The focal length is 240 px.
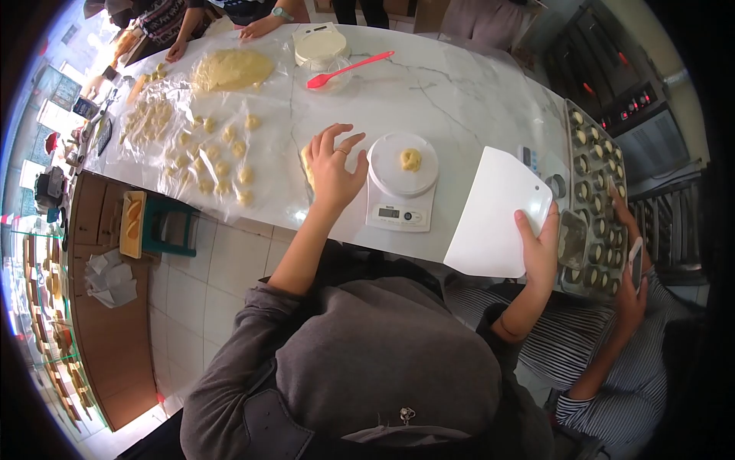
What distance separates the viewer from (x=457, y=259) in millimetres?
323

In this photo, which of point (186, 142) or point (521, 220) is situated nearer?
point (521, 220)

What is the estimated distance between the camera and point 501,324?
286mm

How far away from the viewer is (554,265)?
0.222 metres

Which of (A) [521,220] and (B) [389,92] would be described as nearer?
(A) [521,220]

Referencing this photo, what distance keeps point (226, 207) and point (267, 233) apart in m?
0.857

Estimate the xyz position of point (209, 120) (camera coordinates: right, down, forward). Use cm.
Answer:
(-36.0, -24.9, 44.5)

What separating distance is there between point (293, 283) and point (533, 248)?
331 millimetres

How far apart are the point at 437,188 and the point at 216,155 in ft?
1.572

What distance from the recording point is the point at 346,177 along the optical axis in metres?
0.326

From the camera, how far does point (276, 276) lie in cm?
32.7

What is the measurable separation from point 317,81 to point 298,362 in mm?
506

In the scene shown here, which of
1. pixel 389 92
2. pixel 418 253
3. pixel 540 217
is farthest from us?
pixel 389 92

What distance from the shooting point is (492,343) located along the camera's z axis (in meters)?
0.282

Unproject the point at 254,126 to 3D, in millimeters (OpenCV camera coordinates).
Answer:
(-228, -213, 447)

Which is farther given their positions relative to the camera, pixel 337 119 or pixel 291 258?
pixel 337 119

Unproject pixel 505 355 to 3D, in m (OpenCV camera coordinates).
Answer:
(0.223, 0.200, 0.264)

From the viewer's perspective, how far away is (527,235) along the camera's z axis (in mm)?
248

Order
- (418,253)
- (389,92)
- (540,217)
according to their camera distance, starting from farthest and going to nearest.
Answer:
(389,92) > (418,253) > (540,217)

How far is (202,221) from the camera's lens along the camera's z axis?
1.234 meters

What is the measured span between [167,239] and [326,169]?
153.5cm

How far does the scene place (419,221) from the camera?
1.391 ft

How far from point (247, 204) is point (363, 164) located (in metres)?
0.240
